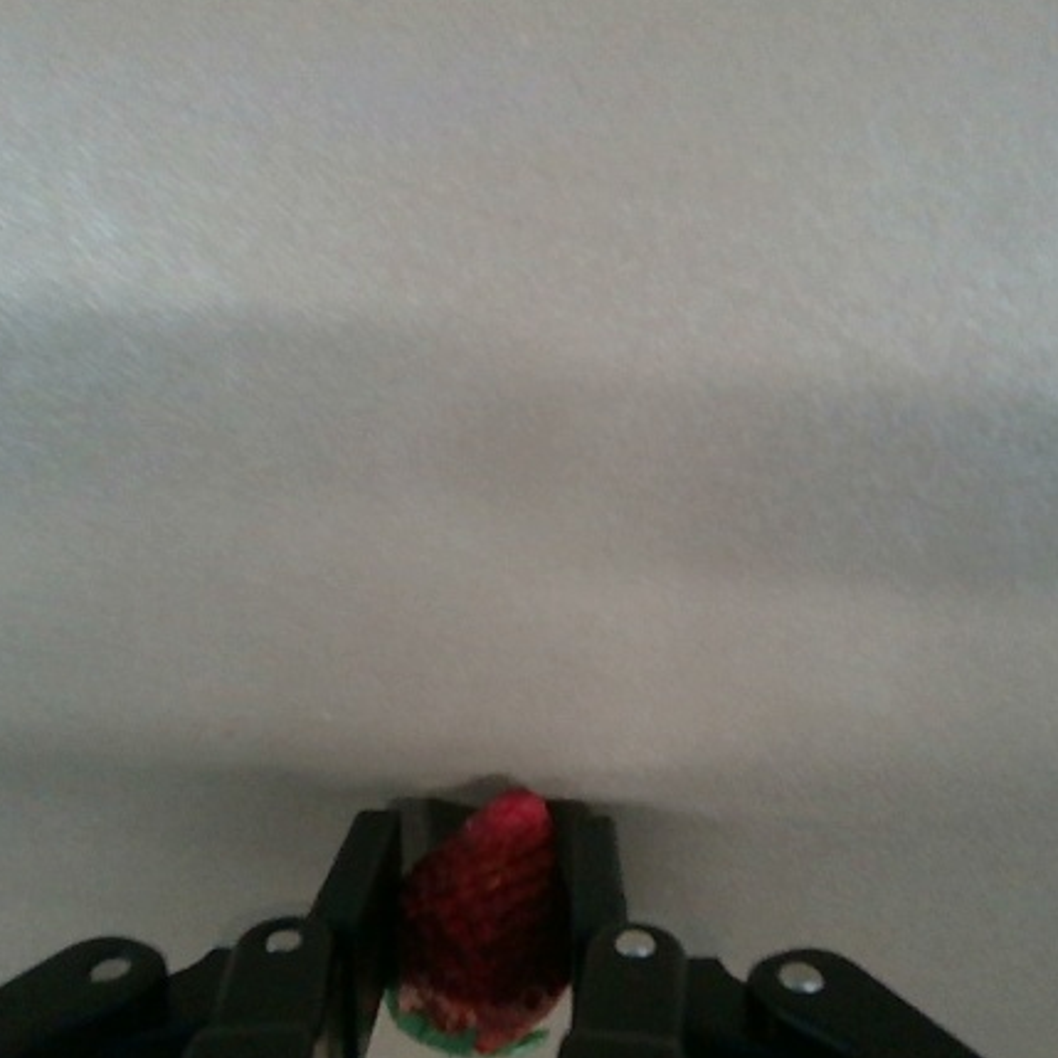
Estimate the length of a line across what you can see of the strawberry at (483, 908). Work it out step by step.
Actual size ≈ 3.5 cm
Opposite edges: (483, 807), (483, 1054)
Apparent size = 1054 - 807 = 247 px
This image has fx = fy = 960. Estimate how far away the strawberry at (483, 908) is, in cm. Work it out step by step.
Depth = focal length * actual size / apparent size = 960 * 3.5 / 247 = 13.6 cm
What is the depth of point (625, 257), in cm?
14.0
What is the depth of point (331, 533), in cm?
15.0
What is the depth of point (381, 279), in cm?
14.2
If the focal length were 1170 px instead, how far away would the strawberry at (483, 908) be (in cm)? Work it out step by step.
Depth = focal length * actual size / apparent size = 1170 * 3.5 / 247 = 16.6 cm
